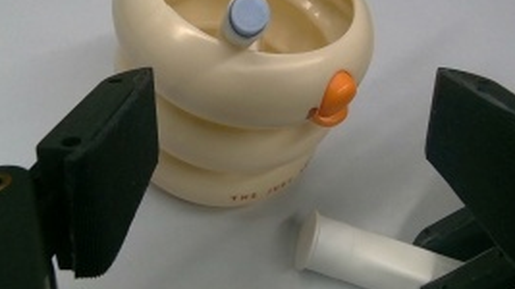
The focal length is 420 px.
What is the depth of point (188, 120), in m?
0.152
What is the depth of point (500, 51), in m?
0.350
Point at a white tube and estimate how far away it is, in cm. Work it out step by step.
Location: (357, 257)
Opposite edges: (300, 238), (428, 282)
Size in the image = sqrt((428 - 300)^2 + (282 - 238)^2) = 135 px
True size: about 5.9 cm
Depth = focal length * true size / size in the image = 420 * 5.9 / 135 = 18.4 cm
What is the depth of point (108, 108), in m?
0.083
